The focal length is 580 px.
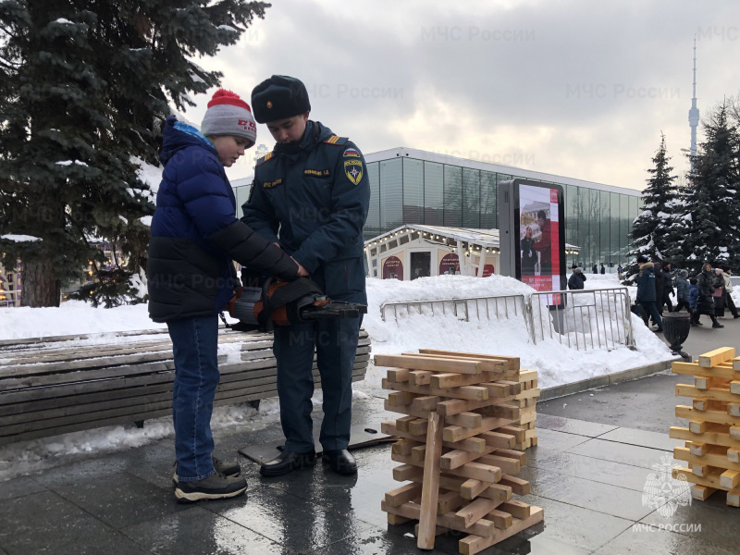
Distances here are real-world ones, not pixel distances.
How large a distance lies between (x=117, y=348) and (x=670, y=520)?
3.93 meters

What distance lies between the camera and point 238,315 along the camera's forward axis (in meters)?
3.47

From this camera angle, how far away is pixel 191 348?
3195 mm

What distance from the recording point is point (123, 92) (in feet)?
31.2

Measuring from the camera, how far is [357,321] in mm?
3877

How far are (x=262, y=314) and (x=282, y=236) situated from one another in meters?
0.78

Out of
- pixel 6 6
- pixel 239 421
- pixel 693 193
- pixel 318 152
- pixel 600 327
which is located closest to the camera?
pixel 318 152

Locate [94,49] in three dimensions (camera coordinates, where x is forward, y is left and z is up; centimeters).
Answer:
(932, 444, 368)

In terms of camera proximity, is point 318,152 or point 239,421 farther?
point 239,421

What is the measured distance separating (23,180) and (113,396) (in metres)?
6.01

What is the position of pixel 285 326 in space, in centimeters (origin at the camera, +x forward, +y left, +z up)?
(366, 54, -31)

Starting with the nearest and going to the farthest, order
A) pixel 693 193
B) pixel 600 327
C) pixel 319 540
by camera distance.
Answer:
pixel 319 540
pixel 600 327
pixel 693 193

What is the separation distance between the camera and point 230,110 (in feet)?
11.0

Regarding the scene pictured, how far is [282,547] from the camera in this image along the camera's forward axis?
262 cm

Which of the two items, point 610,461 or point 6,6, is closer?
point 610,461

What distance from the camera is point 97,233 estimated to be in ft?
32.1

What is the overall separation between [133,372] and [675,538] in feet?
11.4

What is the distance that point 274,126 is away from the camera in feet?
12.0

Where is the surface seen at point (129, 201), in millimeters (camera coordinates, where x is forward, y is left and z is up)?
(9070, 3766, 1197)

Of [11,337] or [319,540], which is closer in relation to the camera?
[319,540]

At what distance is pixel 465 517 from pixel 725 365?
197 centimetres

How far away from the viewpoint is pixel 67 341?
5.02 m

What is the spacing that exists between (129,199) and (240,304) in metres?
6.48
